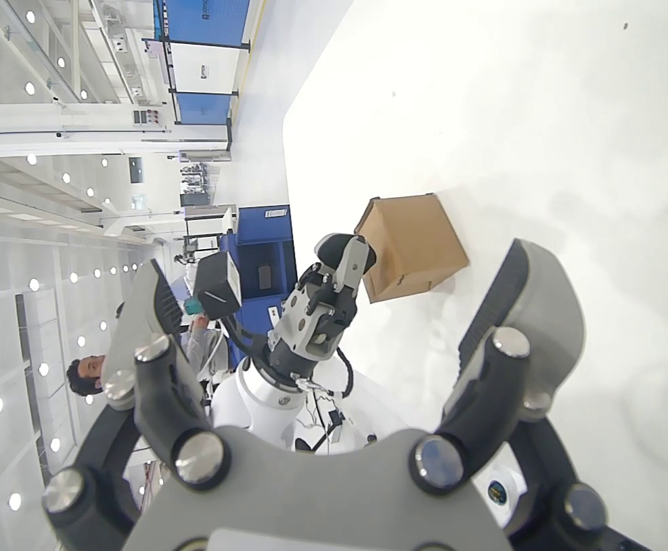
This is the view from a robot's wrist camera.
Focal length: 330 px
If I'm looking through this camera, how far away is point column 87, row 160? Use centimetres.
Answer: Looks like 526.4 centimetres.
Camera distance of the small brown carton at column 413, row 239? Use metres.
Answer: That's 0.332 metres.
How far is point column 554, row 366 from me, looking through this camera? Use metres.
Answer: The camera is 0.081 metres from point column 554, row 366.
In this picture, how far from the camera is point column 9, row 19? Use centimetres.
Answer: Estimated at 298.1 centimetres.
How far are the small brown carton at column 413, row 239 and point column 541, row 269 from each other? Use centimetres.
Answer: My estimate is 24.8 centimetres.
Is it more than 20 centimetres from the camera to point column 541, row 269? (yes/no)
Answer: No
